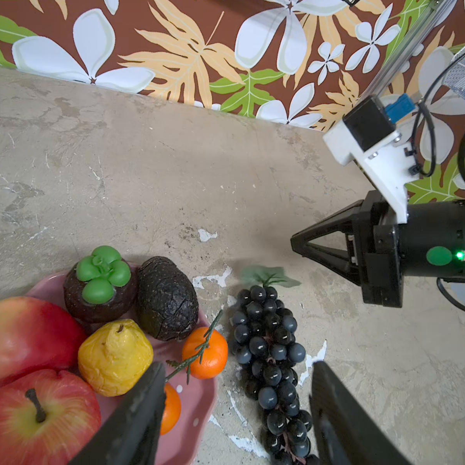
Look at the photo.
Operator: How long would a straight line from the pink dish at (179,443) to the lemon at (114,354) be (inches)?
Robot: 4
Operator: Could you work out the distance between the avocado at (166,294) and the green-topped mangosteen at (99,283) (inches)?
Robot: 2
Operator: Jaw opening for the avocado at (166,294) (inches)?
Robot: 2
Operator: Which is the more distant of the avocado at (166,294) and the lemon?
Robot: avocado
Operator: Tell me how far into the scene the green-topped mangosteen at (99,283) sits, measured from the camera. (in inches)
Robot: 9
